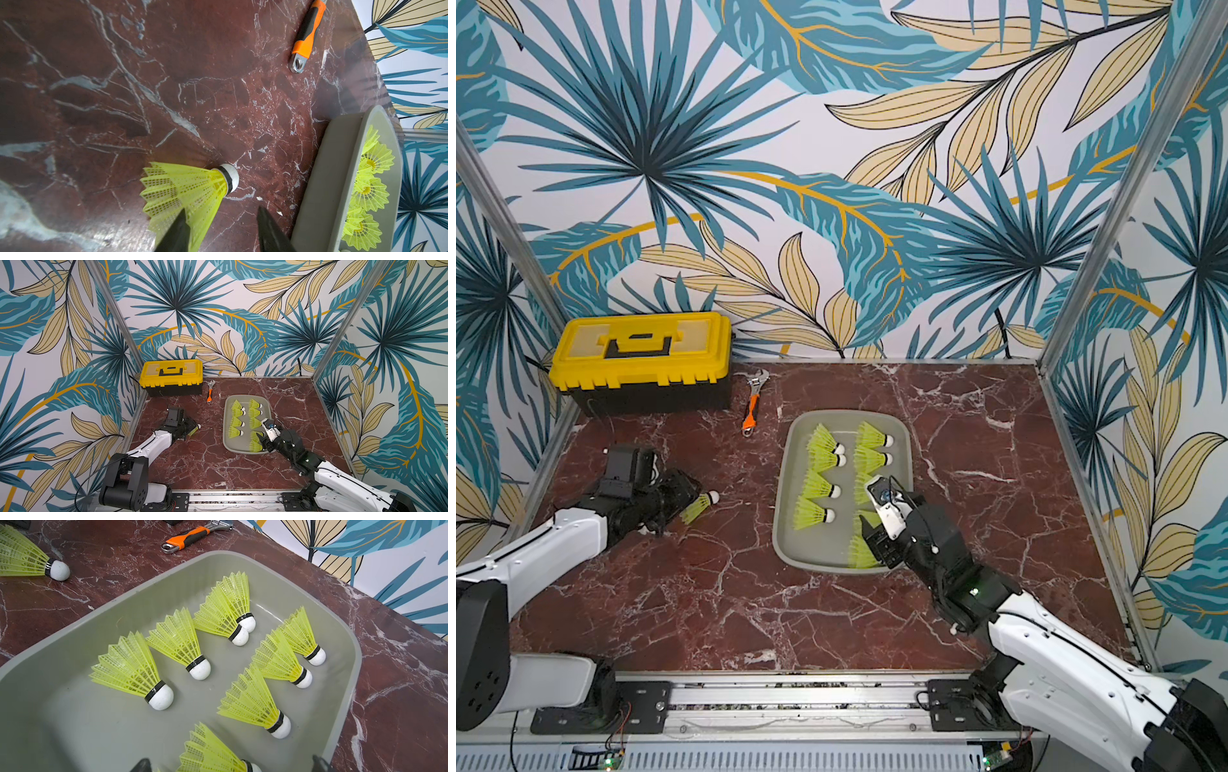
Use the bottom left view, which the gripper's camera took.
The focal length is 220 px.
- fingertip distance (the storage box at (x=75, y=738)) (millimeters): 194
